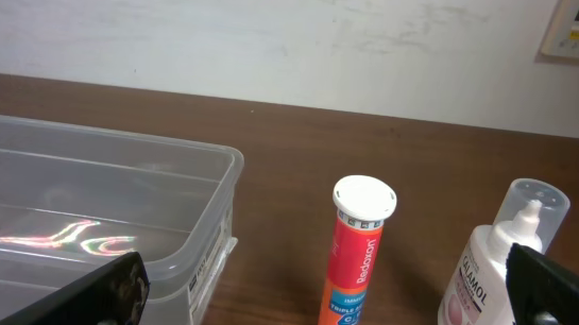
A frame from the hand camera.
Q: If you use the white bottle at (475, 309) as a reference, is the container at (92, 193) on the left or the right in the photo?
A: Left.
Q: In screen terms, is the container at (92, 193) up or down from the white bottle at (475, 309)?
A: Up.
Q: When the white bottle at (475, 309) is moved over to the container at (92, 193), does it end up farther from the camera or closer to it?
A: Farther.
